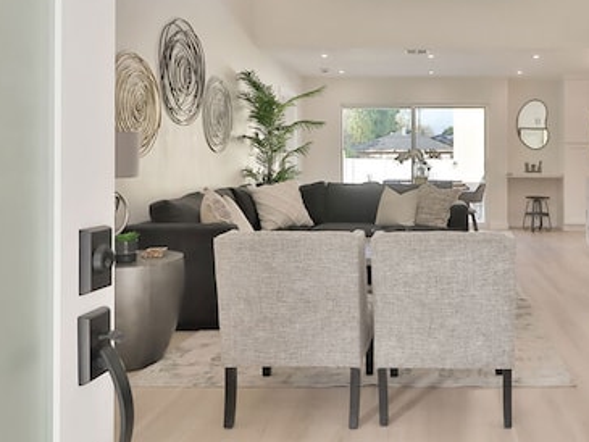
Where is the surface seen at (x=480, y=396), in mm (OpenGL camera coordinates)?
(908, -857, -3358)

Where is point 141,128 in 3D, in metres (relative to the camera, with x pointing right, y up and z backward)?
(-1.09, 0.67, -5.15)

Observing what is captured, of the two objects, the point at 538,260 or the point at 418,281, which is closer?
the point at 418,281

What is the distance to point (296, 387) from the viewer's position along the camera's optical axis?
3.61 m

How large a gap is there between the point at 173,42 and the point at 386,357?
3.82 m

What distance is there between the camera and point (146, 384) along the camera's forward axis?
3.69 metres

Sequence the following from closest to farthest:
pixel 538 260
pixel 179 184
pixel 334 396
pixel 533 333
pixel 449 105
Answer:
pixel 334 396, pixel 533 333, pixel 179 184, pixel 538 260, pixel 449 105

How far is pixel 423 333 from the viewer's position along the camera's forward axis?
2.91 m

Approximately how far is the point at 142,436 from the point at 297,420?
65cm

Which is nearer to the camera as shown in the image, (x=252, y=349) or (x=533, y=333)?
(x=252, y=349)

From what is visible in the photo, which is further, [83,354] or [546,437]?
[546,437]

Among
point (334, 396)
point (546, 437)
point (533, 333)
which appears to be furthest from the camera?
point (533, 333)

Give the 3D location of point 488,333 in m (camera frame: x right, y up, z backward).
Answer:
(0.81, -0.47, -2.86)

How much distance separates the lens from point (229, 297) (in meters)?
3.00

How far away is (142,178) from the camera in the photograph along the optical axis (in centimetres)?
530

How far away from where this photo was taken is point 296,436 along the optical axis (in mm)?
2970

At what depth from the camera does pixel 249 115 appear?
8357 mm

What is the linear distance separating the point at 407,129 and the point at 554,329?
23.7 ft

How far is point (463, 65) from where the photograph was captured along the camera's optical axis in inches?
374

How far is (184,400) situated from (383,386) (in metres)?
1.02

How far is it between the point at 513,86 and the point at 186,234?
7.95m

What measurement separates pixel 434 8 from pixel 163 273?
5422 millimetres

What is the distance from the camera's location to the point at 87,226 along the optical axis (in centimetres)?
89
